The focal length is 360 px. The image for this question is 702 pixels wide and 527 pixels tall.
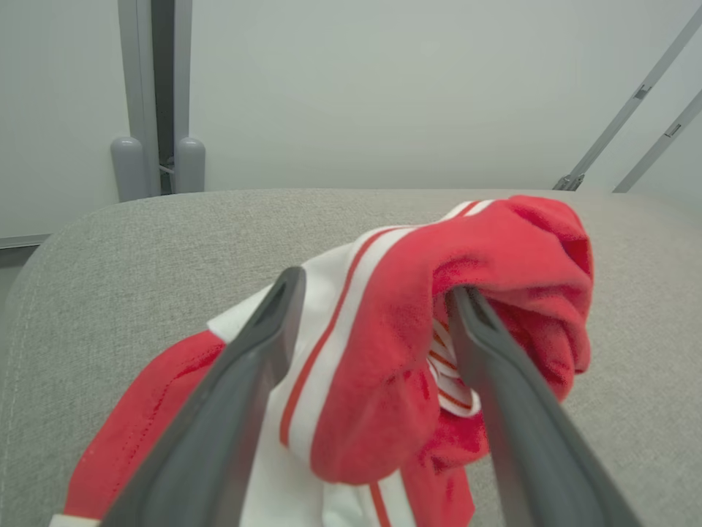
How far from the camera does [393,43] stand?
0.533 meters

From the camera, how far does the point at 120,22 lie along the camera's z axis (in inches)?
15.62

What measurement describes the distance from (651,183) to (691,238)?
0.528 m

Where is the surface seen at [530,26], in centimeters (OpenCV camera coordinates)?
(31.5, -41.7, 59.4)

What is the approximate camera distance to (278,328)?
0.274 feet

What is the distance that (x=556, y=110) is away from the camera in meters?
0.789

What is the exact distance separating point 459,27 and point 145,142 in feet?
1.651

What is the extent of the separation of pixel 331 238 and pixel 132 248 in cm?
13.0

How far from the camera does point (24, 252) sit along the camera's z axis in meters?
0.602

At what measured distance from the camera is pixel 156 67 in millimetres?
446

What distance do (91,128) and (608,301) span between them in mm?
614

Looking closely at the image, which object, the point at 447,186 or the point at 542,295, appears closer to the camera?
the point at 542,295

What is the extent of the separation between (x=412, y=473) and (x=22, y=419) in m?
0.176

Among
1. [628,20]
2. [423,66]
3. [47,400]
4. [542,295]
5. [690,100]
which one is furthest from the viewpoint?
[690,100]

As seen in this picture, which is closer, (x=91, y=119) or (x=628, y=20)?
(x=91, y=119)

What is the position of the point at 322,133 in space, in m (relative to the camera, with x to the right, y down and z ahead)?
(-0.049, -0.220, 0.610)

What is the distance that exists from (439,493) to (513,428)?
8.5 cm

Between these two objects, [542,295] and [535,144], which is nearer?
[542,295]

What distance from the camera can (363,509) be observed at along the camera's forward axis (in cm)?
12.5

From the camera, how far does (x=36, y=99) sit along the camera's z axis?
1.367ft

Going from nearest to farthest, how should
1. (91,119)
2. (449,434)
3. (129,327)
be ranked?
1. (449,434)
2. (129,327)
3. (91,119)

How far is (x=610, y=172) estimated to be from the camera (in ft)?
3.157

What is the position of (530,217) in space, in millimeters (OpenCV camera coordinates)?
(61, -16, 118)
